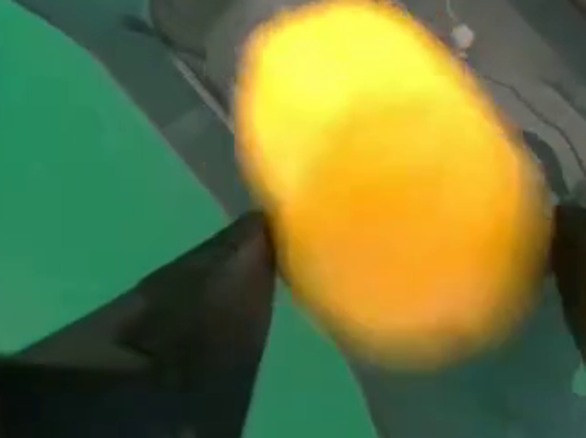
| the yellow lemon fingertip range | 1.4 cm. |
